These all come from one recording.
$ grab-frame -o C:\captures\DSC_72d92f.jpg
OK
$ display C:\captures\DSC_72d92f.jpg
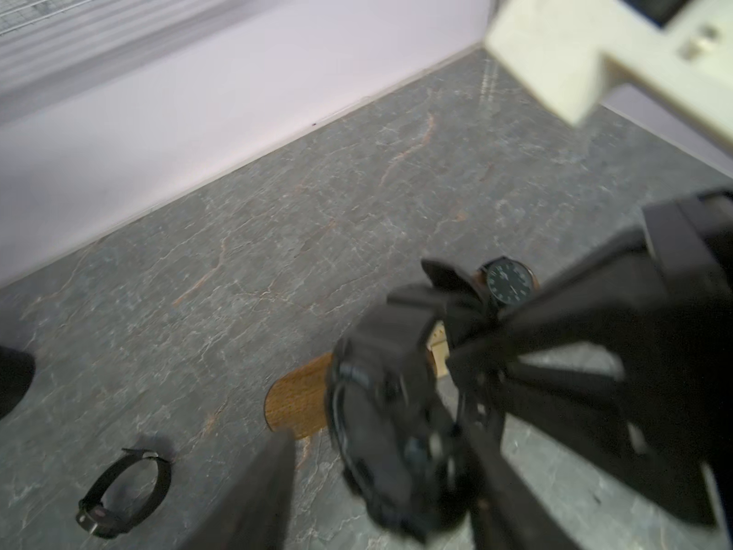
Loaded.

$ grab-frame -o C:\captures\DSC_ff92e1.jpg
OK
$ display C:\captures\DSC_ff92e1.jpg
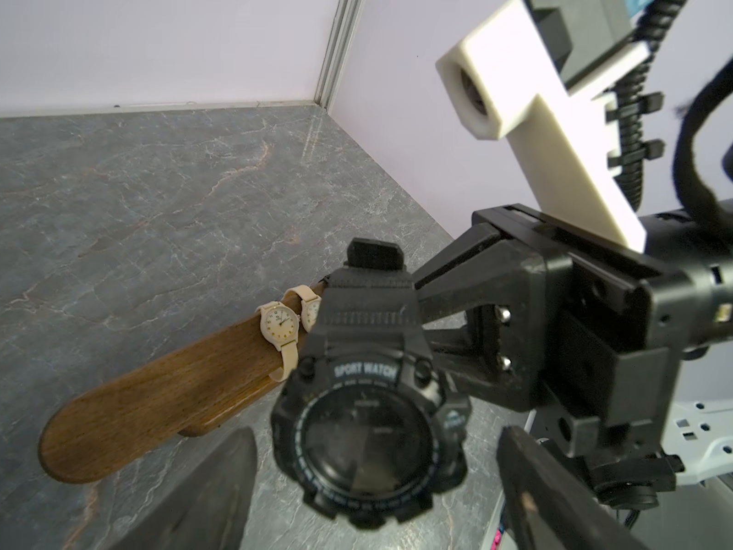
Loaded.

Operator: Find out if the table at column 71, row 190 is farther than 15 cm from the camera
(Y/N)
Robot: Y
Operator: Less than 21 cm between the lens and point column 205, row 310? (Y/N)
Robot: N
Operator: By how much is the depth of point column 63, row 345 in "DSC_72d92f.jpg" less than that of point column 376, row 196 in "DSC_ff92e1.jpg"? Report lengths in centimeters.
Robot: 19.6 cm
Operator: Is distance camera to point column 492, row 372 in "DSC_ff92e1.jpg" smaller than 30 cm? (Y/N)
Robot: Y
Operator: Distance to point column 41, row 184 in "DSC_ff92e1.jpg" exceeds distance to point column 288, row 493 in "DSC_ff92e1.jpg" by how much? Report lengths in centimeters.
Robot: 7.5 cm
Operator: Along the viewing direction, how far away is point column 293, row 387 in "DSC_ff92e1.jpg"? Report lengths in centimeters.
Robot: 8.0 cm
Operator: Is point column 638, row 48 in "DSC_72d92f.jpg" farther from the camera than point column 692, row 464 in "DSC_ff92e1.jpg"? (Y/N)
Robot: N
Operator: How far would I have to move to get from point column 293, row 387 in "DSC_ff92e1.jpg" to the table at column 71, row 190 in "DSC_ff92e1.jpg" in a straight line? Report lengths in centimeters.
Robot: 44.5 cm
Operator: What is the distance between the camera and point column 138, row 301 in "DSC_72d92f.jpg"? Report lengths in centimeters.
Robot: 43.3 cm
